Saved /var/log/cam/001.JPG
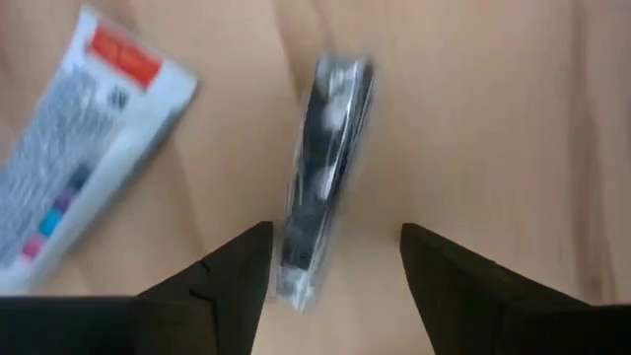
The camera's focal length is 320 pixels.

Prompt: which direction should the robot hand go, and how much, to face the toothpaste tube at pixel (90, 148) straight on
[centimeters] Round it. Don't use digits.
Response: Left: eight centimetres, up: three centimetres

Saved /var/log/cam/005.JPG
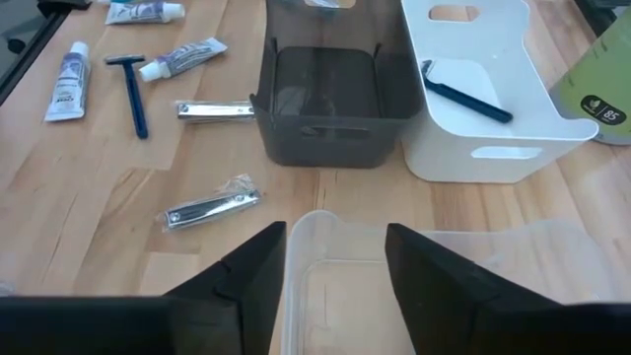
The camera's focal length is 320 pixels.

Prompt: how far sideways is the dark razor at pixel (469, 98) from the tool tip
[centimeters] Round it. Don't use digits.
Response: Right: sixteen centimetres

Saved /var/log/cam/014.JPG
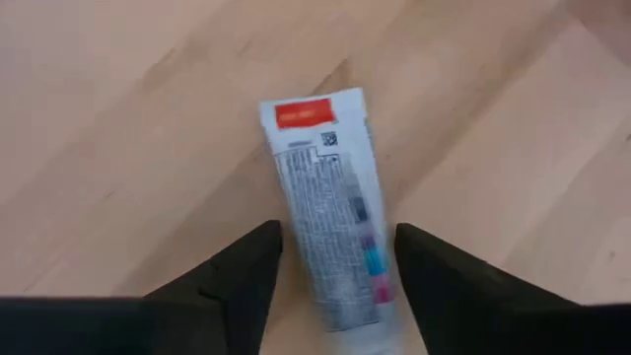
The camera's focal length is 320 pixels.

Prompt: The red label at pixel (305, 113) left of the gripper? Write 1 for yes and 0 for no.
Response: 1

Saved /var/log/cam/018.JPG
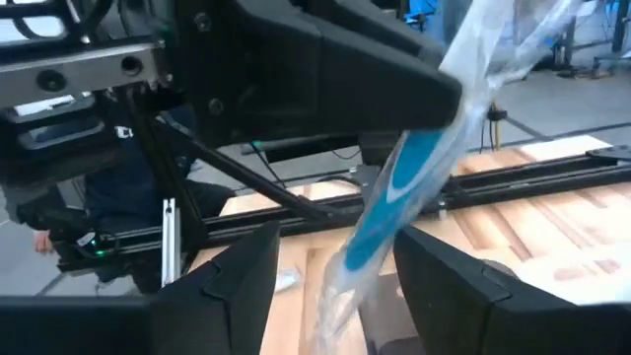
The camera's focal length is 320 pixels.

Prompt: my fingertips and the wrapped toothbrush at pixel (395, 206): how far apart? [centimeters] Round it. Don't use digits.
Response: Two centimetres

